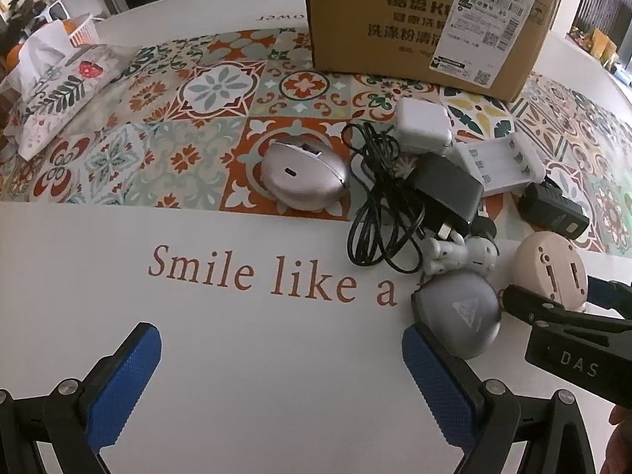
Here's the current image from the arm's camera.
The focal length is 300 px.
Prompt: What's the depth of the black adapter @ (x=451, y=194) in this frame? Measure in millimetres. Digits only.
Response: 167

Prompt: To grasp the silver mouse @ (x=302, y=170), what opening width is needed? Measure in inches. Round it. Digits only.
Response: 2

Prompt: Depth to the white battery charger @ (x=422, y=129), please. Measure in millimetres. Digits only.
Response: 190

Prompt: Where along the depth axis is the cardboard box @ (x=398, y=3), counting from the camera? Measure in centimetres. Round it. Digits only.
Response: 17

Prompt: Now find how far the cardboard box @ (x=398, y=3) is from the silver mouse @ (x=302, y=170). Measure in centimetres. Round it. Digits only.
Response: 18

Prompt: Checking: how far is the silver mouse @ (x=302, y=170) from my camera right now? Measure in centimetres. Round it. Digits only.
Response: 19

